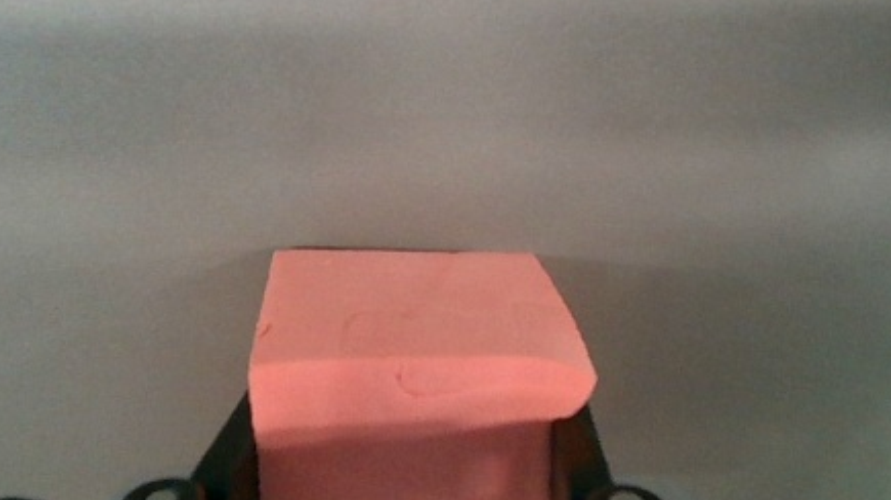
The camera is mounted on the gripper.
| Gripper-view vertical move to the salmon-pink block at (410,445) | up |
